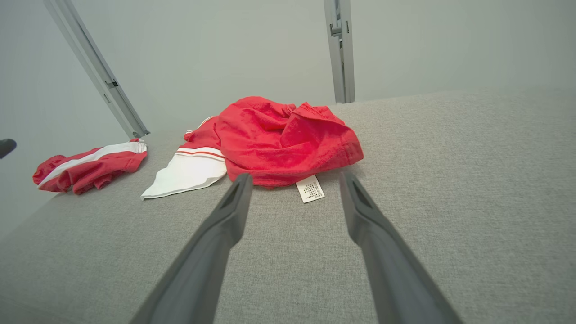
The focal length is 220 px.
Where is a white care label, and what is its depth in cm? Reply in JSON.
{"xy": [311, 191], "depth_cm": 26.2}
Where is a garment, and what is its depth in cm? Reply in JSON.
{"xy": [83, 171], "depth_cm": 38.9}
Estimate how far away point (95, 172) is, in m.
0.393
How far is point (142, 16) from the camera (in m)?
0.812
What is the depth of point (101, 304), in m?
0.231
